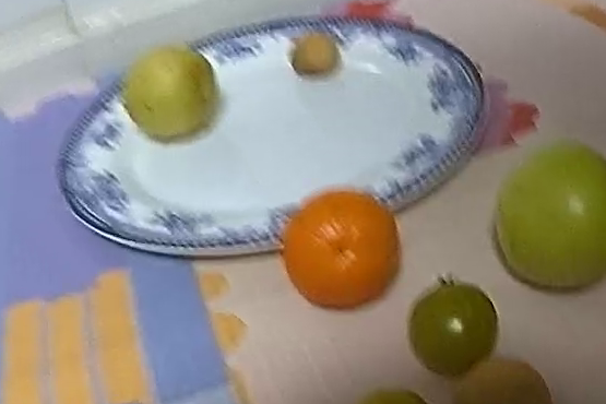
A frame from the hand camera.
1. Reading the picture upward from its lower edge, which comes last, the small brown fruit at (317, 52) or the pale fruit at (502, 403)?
The small brown fruit
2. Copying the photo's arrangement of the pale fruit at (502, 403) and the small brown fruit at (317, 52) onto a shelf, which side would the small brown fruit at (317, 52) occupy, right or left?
Left
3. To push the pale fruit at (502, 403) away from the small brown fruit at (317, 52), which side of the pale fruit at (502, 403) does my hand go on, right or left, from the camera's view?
Left
